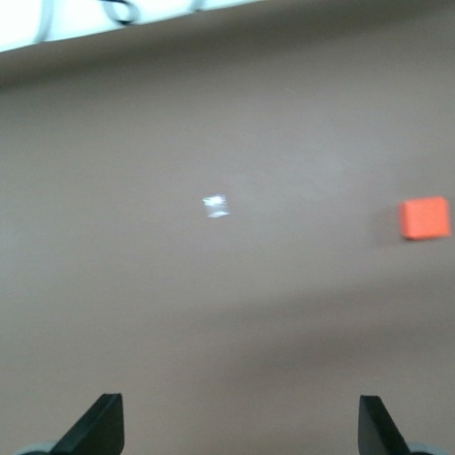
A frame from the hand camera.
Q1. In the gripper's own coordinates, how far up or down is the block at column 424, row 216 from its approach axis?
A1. 78 mm up

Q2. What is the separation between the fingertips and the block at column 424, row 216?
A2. approximately 432 mm

